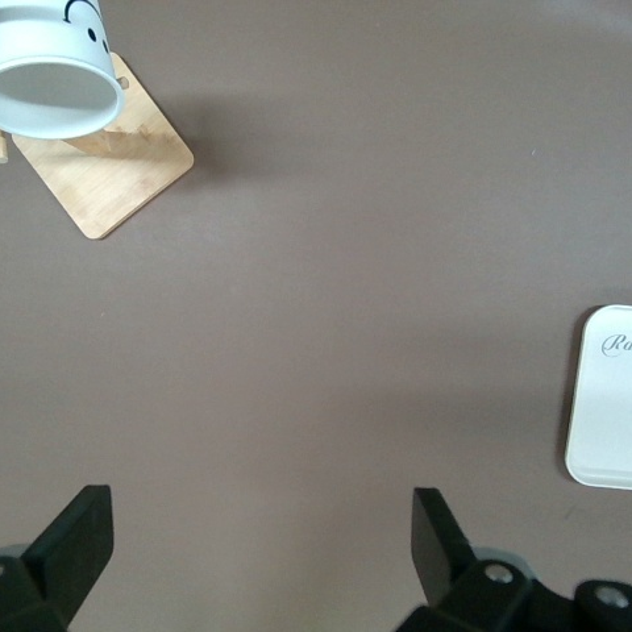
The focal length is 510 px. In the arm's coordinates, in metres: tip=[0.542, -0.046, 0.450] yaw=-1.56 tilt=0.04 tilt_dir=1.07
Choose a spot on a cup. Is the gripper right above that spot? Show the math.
Cup: pixel (45, 82)
Where the gripper would land: (299, 347)
Error right in the image ≈ -0.151 m
Error up in the image ≈ 0.209 m
Image right, in the arm's axes = (cos(yaw), sin(yaw)) = (cos(-1.56), sin(-1.56)) = (0.011, -1.000)
Image up, in the arm's axes = (-sin(yaw), cos(yaw)) = (1.000, 0.011)
Move = error right * image right + error up * image up = -0.151 * (0.011, -1.000) + 0.209 * (1.000, 0.011) = (0.207, 0.153) m
Target = tip + move = (0.542, -0.046) + (0.207, 0.153) = (0.749, 0.107) m
Distance to move = sqrt(0.207^2 + 0.153^2) = 0.257 m
Lined up (within 0.02 m)? 0.257 >= 0.02, so no
